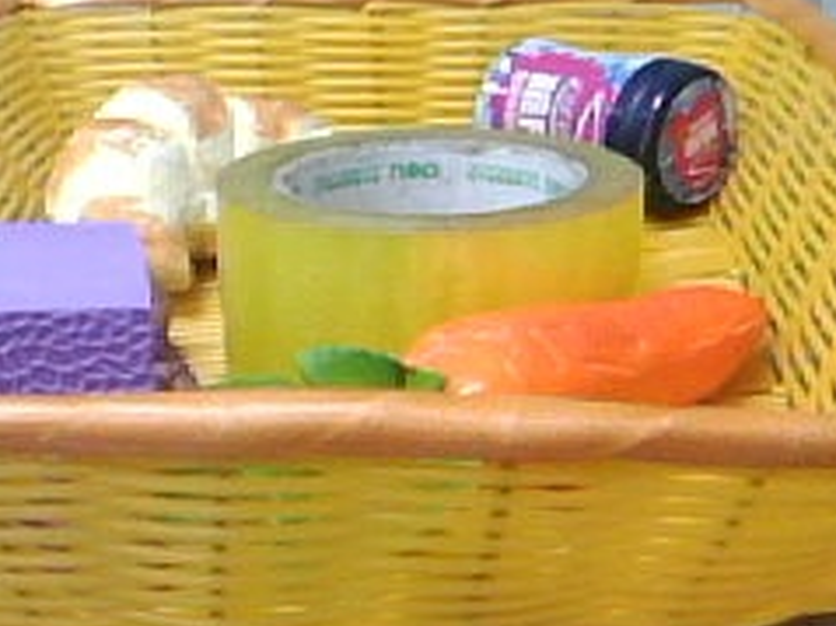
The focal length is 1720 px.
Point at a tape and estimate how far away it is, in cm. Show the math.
Location: (369, 236)
Opposite edges: (221, 270), (640, 189)
Span in the image = sqrt((640 - 221)^2 + (270 - 189)^2) = 427 px
Real span: about 10.5 cm
Depth = focal length * real span / span in the image = 1720 * 10.5 / 427 = 42.3 cm
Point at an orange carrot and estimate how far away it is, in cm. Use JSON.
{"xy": [680, 340], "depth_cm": 39.7}
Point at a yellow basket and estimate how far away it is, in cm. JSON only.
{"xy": [190, 526], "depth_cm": 28.3}
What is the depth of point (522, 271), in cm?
39.9
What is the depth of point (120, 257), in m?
0.339
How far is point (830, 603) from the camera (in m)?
0.320
